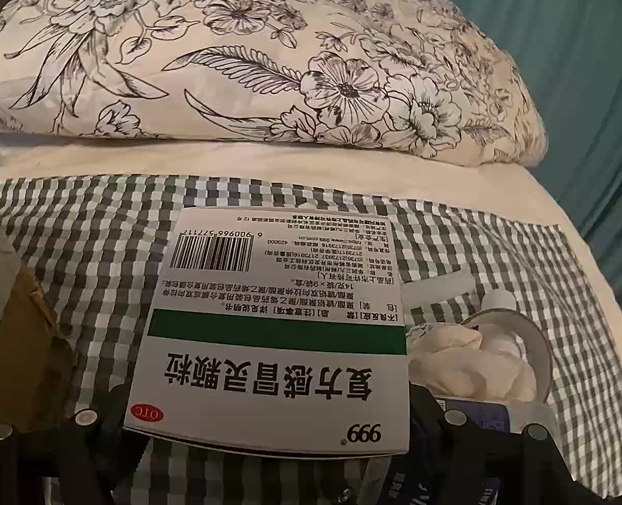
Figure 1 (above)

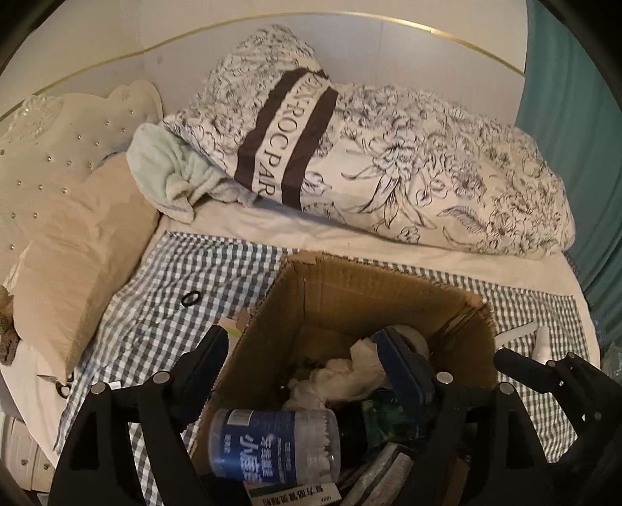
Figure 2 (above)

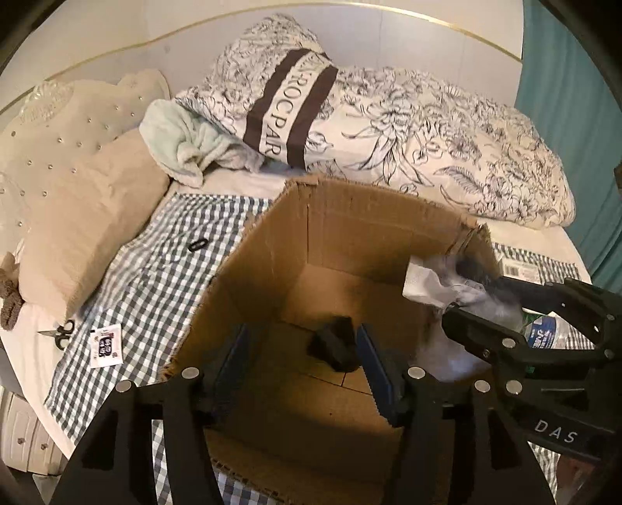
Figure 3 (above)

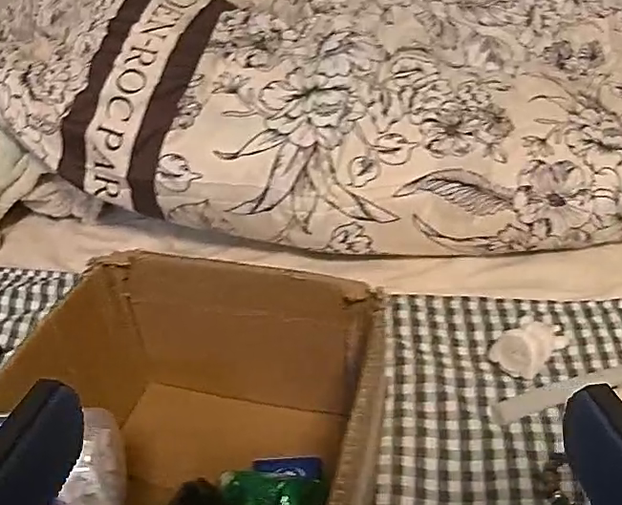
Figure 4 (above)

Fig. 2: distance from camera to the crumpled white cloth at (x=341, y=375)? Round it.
25 centimeters

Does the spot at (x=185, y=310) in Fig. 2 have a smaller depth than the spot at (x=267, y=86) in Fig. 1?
no

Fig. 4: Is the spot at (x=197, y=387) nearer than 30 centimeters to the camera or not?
no

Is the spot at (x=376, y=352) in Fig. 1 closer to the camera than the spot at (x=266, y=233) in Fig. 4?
yes

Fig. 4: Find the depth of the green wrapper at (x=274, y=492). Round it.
37 centimeters

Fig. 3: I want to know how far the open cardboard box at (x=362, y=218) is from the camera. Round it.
27 centimeters

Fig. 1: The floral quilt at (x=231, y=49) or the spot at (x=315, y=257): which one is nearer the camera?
the spot at (x=315, y=257)

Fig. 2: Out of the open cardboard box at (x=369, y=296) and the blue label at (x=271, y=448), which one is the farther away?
the open cardboard box

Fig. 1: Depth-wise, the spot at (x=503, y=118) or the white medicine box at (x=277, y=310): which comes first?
the white medicine box at (x=277, y=310)

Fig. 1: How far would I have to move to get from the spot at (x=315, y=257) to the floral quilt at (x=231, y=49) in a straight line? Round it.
27 centimeters

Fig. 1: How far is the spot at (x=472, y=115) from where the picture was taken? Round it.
38 centimeters

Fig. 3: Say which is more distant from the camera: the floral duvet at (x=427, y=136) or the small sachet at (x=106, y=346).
the floral duvet

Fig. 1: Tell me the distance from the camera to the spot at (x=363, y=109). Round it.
32 centimeters

